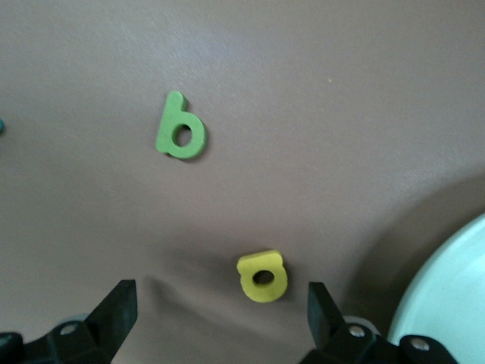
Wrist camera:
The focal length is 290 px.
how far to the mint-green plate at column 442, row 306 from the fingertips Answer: 11.3 centimetres
